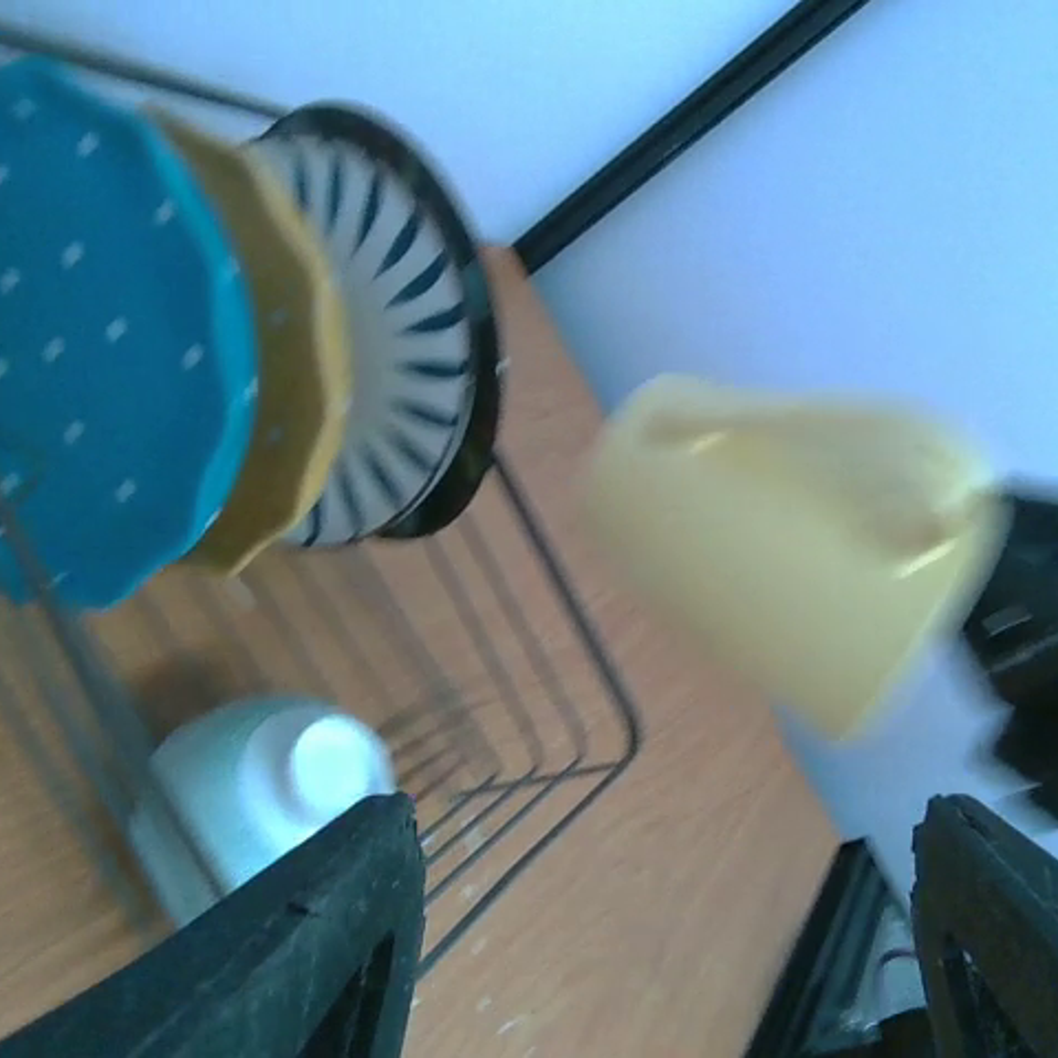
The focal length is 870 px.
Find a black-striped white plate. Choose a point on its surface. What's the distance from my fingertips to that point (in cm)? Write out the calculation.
Where the fingertips would meet: pixel (668, 846), depth ≈ 9.5 cm
Black-striped white plate: pixel (402, 252), depth ≈ 40.3 cm
Ahead = object depth − fingertip depth = 40.3 − 9.5 = 30.8 cm
Right of the fingertips ≈ -12.0 cm
Down from the fingertips ≈ -16.6 cm
Straight-line distance = √(ahead² + right² + down²) = √(30.8² + (-12.0)² + (-16.6)²) = 37.0 cm
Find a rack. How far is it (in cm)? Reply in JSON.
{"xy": [455, 640], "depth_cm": 57.0}
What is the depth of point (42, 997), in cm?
31.3
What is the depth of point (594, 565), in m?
0.746
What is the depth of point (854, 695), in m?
0.225
